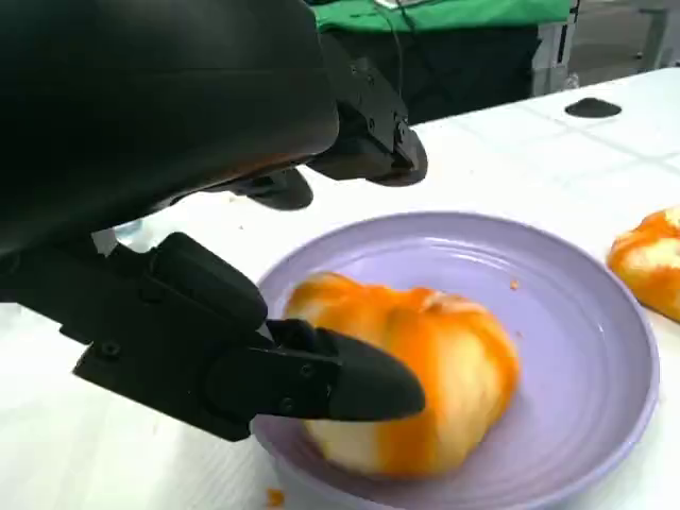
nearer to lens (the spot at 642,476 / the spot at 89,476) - The spot at 642,476
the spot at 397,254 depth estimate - 11.3in
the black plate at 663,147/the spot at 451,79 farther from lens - Can't see any black plate
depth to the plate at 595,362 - 7.8in
